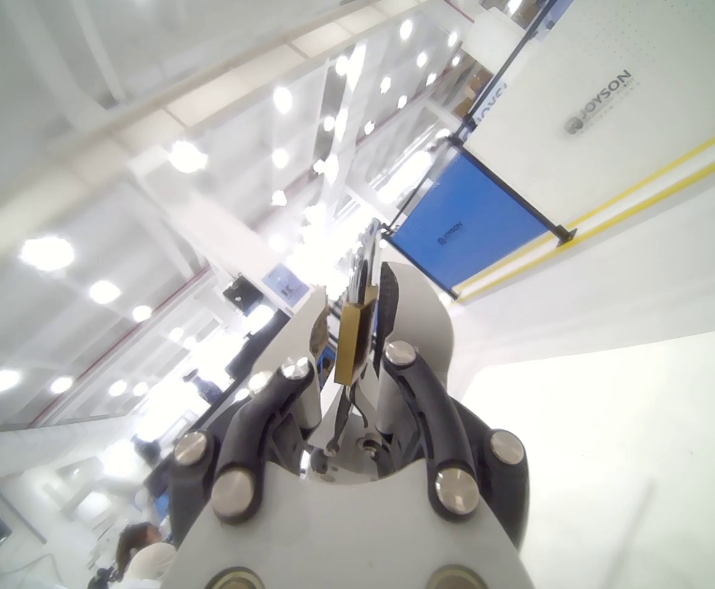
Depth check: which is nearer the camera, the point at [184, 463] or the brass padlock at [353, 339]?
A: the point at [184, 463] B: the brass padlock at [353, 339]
A

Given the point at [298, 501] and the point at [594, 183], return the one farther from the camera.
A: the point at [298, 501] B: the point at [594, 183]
B

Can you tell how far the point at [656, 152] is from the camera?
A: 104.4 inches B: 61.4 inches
B

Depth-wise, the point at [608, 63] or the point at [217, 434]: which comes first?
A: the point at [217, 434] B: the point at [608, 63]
A

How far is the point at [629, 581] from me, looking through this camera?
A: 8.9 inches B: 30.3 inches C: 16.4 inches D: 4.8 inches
A

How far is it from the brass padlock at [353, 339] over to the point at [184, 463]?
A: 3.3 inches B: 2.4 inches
A

